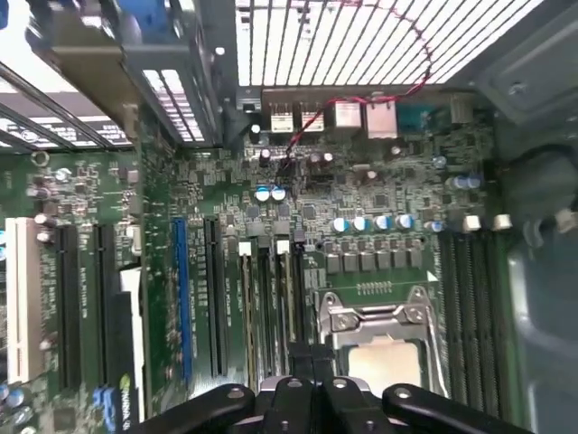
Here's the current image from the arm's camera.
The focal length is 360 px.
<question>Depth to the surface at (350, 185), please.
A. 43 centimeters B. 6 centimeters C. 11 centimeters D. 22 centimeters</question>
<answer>D.</answer>
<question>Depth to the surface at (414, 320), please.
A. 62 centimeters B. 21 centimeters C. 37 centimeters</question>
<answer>B.</answer>
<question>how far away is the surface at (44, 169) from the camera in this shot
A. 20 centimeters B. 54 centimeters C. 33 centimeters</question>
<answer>A.</answer>
